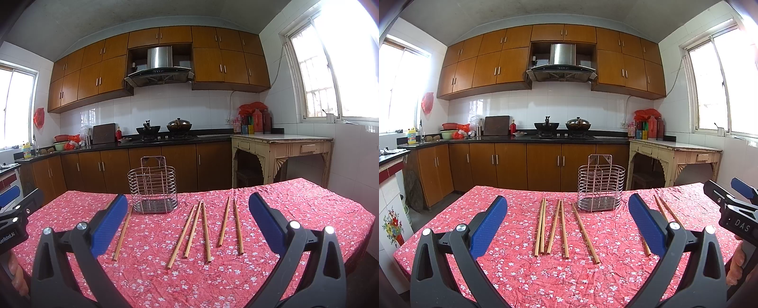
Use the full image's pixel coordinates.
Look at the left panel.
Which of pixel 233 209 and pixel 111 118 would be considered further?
pixel 111 118

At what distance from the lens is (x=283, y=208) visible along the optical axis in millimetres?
363

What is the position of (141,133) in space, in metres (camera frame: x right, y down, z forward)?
(-0.562, -0.251, 1.671)

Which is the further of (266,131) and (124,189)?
(266,131)

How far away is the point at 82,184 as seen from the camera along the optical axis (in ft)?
4.899

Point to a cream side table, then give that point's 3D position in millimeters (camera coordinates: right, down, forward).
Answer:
(281,156), at (585, 12, 780)

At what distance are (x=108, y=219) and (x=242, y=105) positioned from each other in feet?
7.501

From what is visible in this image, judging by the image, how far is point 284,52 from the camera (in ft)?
3.786

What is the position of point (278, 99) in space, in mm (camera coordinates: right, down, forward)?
(1182, -726, 1557)

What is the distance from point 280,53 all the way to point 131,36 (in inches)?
78.76

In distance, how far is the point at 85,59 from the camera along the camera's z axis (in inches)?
55.18

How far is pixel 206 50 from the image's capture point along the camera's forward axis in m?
1.529

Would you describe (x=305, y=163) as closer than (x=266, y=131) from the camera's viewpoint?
Yes

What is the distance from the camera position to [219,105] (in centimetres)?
201.3

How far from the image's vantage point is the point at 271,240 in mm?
67

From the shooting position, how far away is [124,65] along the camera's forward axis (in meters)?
1.490

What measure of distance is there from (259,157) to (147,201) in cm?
77.0

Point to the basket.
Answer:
(153, 191)

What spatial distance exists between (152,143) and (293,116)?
1.641 m
